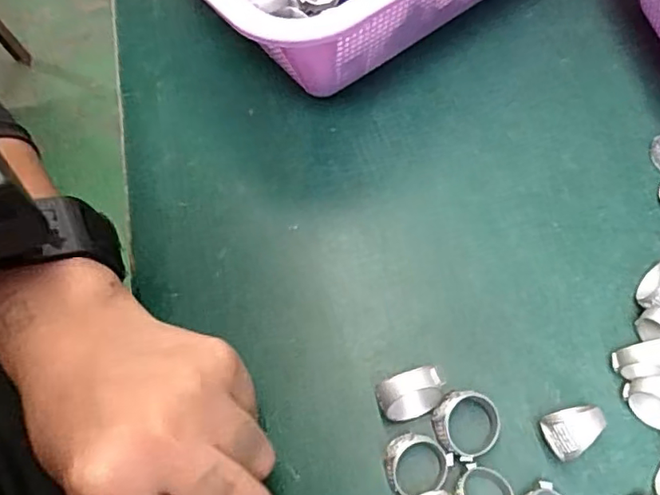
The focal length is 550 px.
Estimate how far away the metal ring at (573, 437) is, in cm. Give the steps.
Opposite edges: (539, 424), (606, 424)
Physical size ≈ 2.8 cm
Apparent size = 606 - 539 = 67 px
Depth = focal length × physical size / apparent size = 550 × 2.8 / 67 = 23.0 cm
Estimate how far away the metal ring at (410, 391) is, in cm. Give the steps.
Opposite edges: (378, 405), (444, 384)
Physical size ≈ 2.9 cm
Apparent size = √((444 - 378)² + (405 - 384)²) = 69 px
Depth = focal length × physical size / apparent size = 550 × 2.9 / 69 = 23.1 cm
